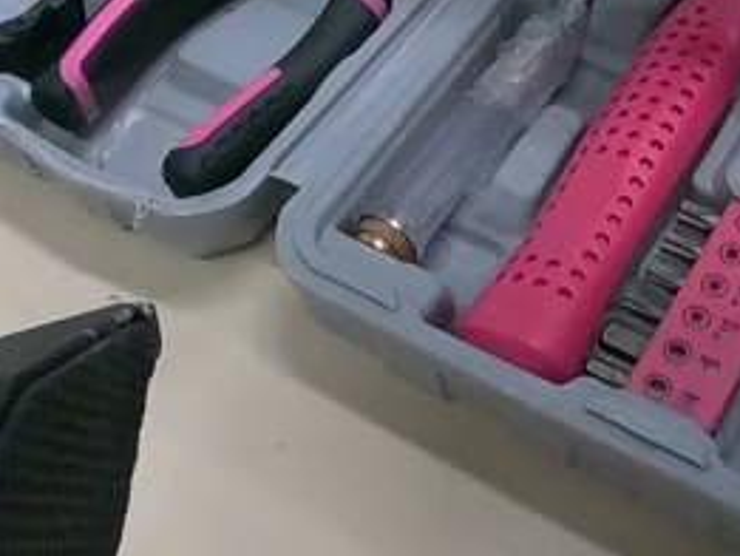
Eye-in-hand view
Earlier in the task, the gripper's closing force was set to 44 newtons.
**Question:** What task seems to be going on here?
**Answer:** The gripper seems to be taking tools out of a tool kit or putting them back.

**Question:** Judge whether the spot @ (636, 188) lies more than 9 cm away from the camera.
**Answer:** yes

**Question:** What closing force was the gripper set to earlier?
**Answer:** The gripper's closing force was set to 44 newtons.

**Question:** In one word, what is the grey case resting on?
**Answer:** Table

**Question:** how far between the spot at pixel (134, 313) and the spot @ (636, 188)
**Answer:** 12.1 cm

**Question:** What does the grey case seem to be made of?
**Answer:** It seems to be made of moulded plastic.

